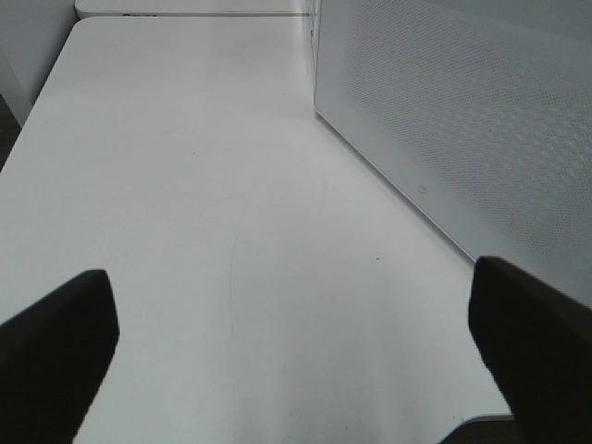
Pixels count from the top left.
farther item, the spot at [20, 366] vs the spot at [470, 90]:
the spot at [470, 90]
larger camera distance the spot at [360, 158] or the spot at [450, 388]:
the spot at [360, 158]
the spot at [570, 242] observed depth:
305 millimetres
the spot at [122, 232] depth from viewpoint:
423 millimetres
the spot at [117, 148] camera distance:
498 millimetres
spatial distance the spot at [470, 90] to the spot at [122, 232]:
318 millimetres
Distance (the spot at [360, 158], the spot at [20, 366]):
438 millimetres
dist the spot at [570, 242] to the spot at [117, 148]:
429 millimetres
